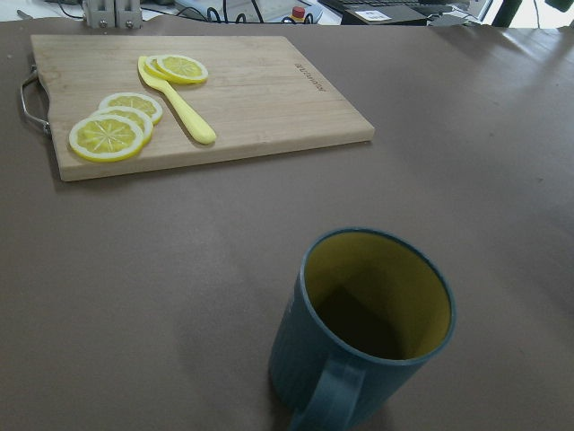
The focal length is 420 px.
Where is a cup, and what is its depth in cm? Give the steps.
Pixel: (369, 314)
Opposite edges: (275, 391), (422, 254)
Span in pixels = √((422 − 275)² + (391 − 254)²) = 201 px
Physical span ≈ 12.1 cm
Depth = focal length × physical span ÷ span in pixels = 420 × 12.1 ÷ 201 = 25.3 cm
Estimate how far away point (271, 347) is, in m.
0.28
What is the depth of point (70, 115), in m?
0.38
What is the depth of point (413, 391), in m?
0.28
